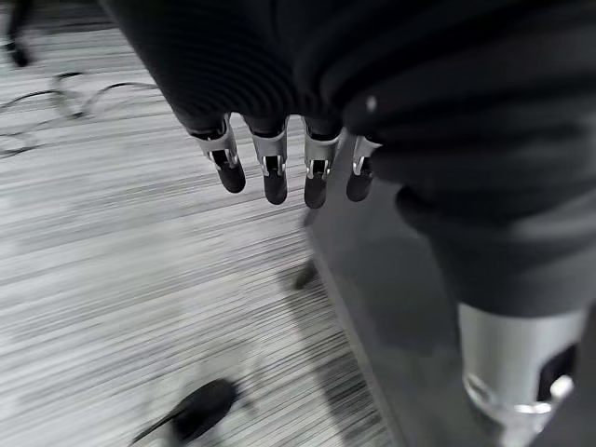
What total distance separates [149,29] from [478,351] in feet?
0.362

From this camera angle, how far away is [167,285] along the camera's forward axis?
58.7 cm

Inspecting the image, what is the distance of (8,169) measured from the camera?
2.021ft

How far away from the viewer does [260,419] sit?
1.771 feet

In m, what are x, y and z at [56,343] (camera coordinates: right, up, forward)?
(-0.441, -0.179, 0.511)

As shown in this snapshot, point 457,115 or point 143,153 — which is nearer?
point 457,115

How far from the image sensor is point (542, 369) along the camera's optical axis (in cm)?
7.1

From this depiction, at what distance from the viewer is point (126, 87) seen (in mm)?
767

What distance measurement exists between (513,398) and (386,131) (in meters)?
0.081

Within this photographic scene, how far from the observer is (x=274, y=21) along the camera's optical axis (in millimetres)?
57

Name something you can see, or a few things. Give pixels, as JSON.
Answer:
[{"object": "floor", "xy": [113, 279]}]

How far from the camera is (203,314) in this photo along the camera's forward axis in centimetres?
58.3

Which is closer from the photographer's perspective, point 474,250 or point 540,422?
point 474,250

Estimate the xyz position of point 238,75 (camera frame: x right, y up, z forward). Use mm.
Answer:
(-17, 42, 72)

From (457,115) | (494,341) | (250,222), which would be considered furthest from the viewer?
(250,222)

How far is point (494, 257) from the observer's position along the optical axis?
2.30 inches

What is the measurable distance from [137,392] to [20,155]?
0.579 metres

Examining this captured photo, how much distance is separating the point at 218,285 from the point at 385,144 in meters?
0.592
